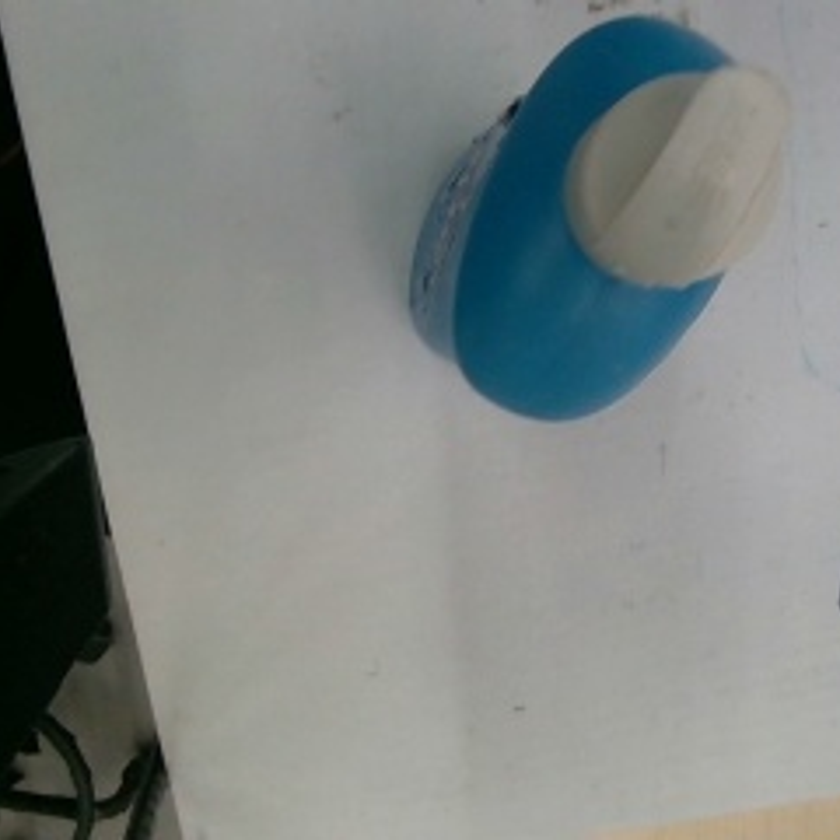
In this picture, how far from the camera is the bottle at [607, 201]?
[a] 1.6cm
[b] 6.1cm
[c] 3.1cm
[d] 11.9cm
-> d
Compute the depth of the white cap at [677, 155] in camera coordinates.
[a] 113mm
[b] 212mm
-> a
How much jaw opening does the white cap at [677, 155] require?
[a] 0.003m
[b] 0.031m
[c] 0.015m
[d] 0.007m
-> b
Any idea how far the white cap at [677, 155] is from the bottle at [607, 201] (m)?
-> 0.012m.
